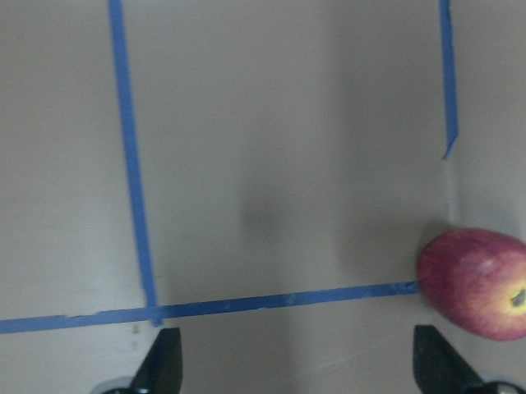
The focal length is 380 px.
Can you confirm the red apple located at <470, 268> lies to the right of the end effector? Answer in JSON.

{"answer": true}

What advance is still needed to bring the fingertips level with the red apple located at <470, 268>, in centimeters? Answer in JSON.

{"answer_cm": 8.7}

